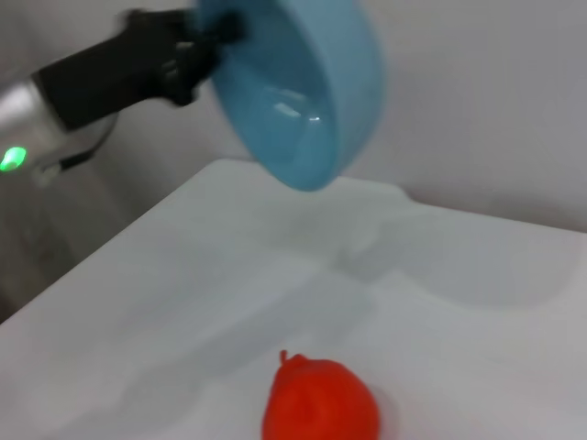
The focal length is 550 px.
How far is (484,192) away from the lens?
1.805 feet

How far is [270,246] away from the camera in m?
0.618

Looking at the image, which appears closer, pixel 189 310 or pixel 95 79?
pixel 95 79

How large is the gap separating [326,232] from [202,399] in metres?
0.217

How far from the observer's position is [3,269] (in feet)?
3.099

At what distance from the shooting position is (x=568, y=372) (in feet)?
1.185

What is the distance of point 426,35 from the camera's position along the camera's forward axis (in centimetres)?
47.8

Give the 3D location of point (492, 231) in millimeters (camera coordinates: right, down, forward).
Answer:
(171, 9, 498)

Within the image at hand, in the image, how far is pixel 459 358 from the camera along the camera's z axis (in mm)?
401

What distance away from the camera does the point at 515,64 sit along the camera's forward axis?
44.9 cm

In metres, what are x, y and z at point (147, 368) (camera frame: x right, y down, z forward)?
(-0.146, 0.140, 0.534)

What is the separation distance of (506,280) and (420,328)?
0.257ft

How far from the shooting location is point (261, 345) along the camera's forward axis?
49.3 cm

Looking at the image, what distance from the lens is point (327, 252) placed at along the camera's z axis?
565 mm

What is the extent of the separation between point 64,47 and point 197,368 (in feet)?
2.221

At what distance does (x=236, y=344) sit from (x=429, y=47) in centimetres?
31.5

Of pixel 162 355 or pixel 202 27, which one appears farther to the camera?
pixel 162 355

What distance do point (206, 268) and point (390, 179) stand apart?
0.755 feet

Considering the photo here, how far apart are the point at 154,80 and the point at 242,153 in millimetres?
467

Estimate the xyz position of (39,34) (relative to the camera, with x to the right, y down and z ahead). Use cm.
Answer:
(-44.5, -32.1, 96.1)

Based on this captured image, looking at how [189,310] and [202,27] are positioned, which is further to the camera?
[189,310]
